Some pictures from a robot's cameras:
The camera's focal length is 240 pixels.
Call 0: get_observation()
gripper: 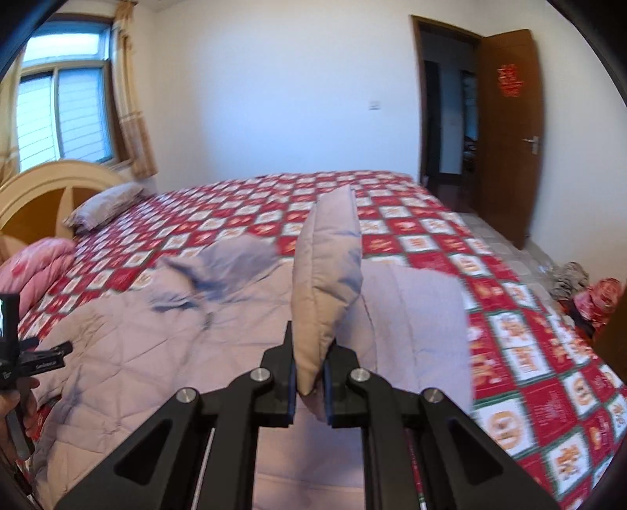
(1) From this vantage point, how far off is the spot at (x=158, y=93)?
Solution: roughly 5.0 feet
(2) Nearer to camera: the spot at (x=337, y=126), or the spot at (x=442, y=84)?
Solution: the spot at (x=337, y=126)
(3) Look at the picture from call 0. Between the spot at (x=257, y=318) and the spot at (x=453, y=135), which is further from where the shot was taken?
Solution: the spot at (x=453, y=135)
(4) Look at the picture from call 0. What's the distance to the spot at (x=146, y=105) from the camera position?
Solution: roughly 4.8 feet
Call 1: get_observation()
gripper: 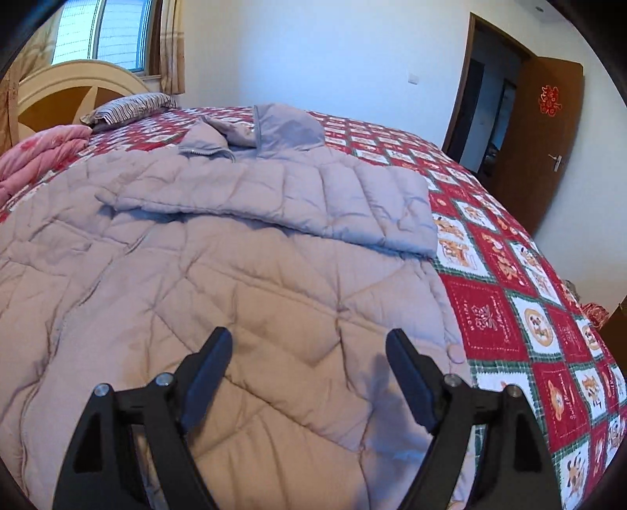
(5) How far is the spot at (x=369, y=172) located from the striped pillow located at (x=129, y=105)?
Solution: roughly 4.7 feet
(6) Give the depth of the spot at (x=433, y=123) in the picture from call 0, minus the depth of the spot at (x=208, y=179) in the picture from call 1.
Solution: 8.5 feet
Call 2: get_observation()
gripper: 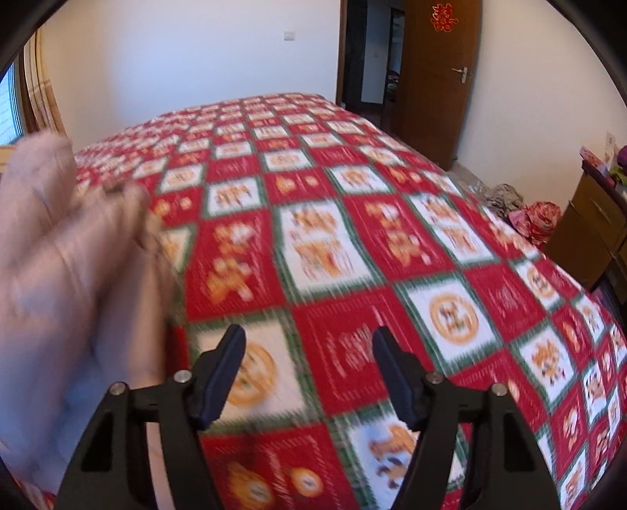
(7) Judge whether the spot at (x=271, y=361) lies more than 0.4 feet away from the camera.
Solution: yes
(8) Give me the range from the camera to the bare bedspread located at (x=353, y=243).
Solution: roughly 0.8 feet
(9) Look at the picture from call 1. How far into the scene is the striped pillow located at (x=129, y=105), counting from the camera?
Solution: roughly 2.7 feet
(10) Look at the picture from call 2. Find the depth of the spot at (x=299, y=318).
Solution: roughly 0.6 feet
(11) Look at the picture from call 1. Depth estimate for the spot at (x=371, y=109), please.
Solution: roughly 5.7 feet
